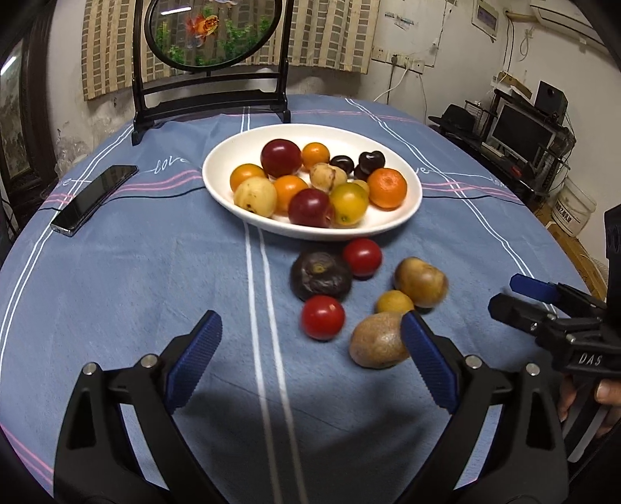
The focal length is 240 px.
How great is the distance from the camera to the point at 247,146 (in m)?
0.306

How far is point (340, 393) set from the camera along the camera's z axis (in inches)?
4.91

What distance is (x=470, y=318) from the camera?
6.55 inches

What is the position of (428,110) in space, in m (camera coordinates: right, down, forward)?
(0.724, -0.833, 1.162)

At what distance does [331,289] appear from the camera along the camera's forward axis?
15.9 centimetres

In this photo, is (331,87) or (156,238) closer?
(156,238)

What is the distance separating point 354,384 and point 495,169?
1233 mm

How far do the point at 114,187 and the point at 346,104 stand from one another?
1.949 feet

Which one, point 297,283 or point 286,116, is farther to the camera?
point 286,116

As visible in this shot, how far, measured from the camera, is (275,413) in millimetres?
112

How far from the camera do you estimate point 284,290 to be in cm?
17.6

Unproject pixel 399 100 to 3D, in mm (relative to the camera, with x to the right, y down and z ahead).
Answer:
(507, -826, 1105)

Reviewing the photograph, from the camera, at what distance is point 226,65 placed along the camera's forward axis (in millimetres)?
388

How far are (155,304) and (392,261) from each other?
0.202m

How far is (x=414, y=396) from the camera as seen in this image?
0.123 metres

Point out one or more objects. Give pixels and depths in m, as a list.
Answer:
- table [117, 271]: 0.161 m
- white plate [411, 202]: 0.236 m
- dark fruit [320, 275]: 0.164 m

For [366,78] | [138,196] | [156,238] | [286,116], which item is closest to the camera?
[156,238]

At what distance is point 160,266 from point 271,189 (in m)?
0.117
